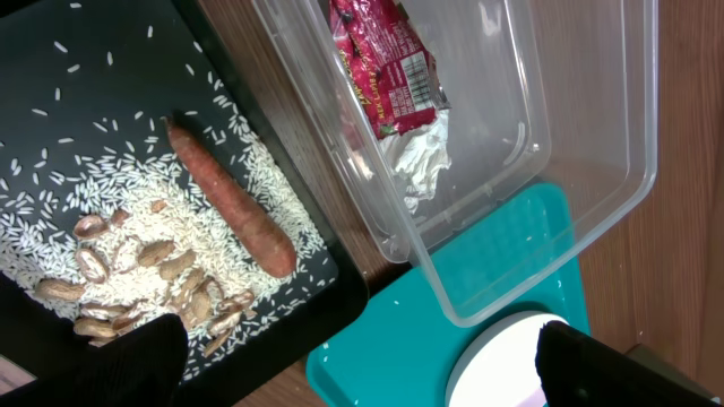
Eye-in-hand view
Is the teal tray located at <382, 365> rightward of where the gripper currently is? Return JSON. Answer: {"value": true}
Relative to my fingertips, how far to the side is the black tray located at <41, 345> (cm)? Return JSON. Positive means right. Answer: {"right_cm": -20.0}
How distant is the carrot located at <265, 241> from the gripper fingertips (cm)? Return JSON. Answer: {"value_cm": 16.4}
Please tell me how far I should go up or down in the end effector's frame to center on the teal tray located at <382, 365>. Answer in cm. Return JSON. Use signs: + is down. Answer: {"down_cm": 23.3}
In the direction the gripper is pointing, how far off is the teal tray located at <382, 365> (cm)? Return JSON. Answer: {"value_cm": 18.7}
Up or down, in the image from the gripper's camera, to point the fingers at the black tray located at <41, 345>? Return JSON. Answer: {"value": "down"}
